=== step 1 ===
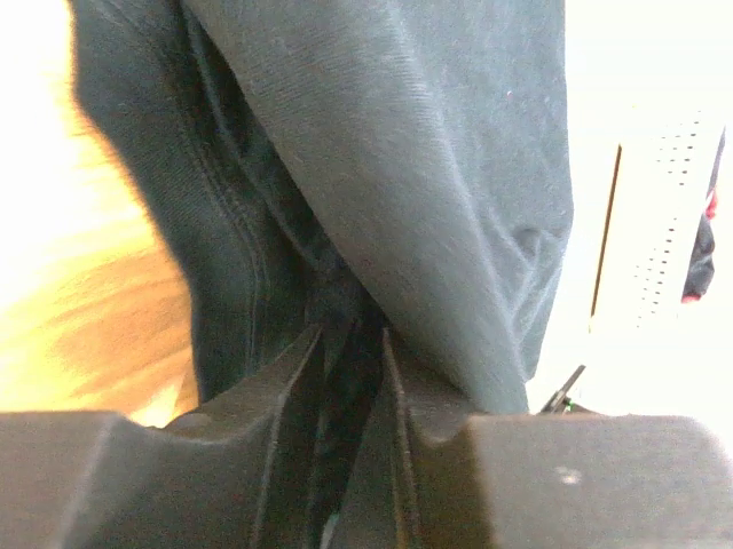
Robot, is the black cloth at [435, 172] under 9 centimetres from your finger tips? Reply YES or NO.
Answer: YES
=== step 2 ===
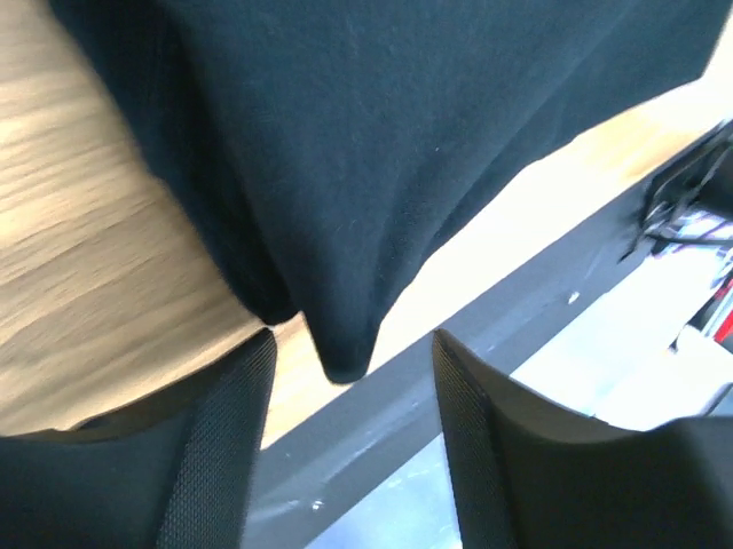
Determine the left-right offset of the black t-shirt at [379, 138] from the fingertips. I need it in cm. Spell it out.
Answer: One centimetre right
